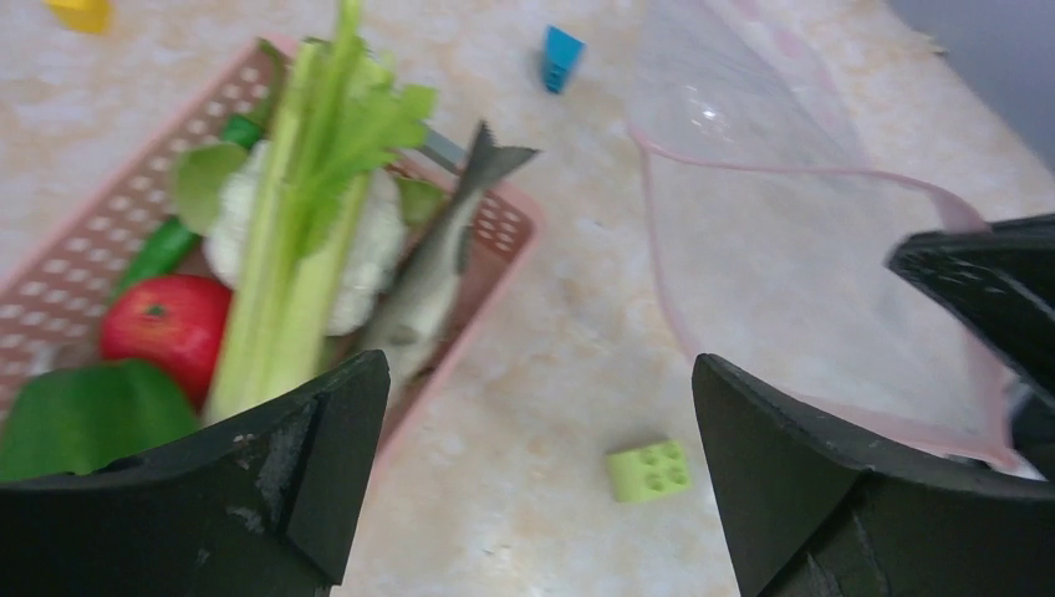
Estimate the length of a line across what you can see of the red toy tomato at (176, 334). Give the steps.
Physical span ≈ 5.9 cm
Edge pixels: (106, 313), (219, 347)
Span in the image = √((219 - 106)² + (347 - 313)²) = 118 px
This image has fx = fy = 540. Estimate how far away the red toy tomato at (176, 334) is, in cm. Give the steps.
Depth = focal length · physical span / span in the image = 540 · 5.9 / 118 = 27.0 cm
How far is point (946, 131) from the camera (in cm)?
48.0
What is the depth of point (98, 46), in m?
0.387
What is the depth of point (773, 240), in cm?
42.7
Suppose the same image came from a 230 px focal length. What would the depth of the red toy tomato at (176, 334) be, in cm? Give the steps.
Depth = focal length · physical span / span in the image = 230 · 5.9 / 118 = 11.5 cm
